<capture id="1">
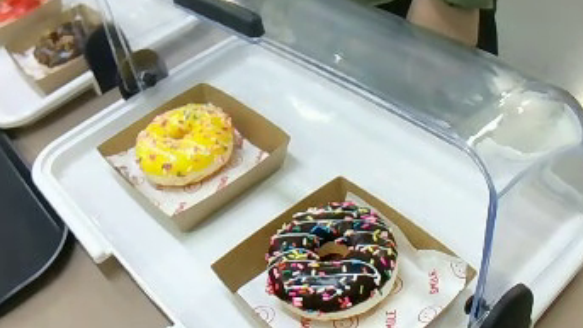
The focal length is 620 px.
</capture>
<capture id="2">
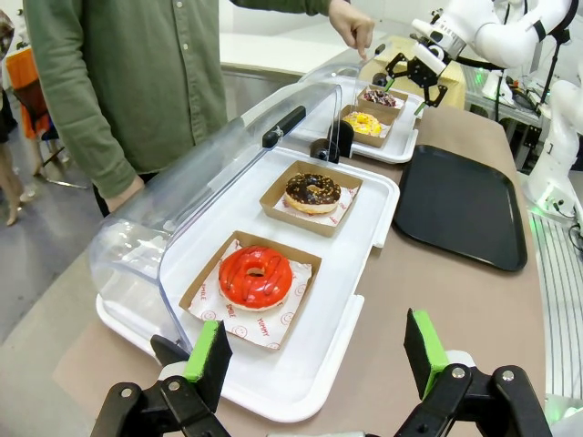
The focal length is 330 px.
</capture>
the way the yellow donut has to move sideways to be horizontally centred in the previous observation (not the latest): right.
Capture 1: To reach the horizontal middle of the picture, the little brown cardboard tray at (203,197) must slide right.
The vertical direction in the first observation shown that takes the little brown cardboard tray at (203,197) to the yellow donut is up.
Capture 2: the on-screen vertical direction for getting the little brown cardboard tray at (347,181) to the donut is down
